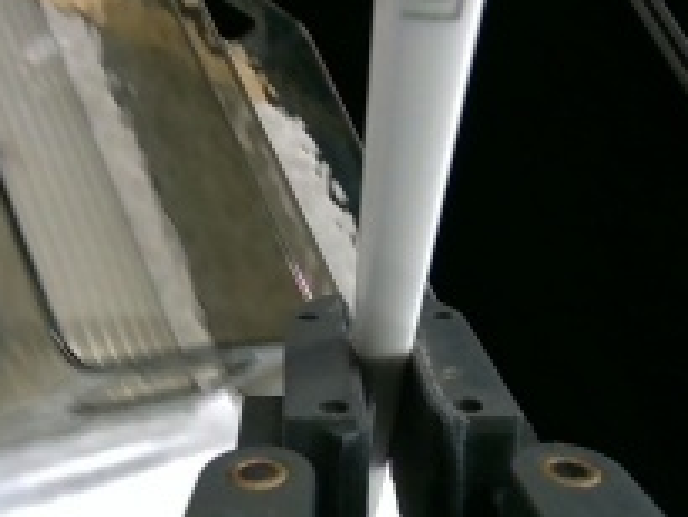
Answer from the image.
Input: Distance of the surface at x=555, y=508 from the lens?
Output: Maybe 6.5 cm.
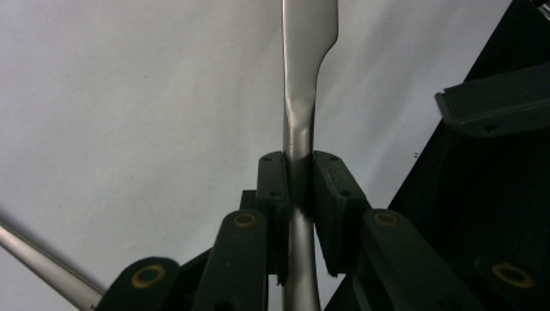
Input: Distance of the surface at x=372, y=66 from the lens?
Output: Maybe 15.7 cm.
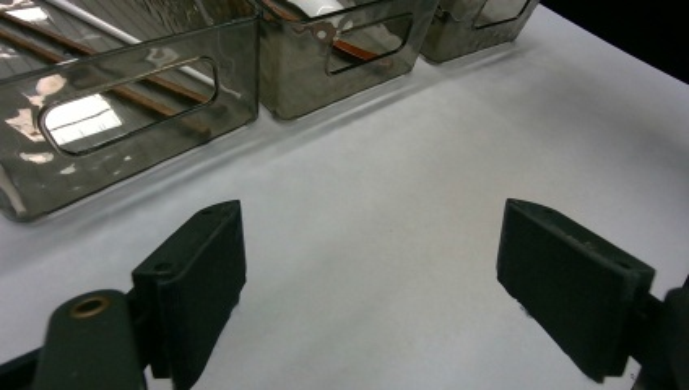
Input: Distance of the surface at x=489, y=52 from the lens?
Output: Maybe 37.8 cm.
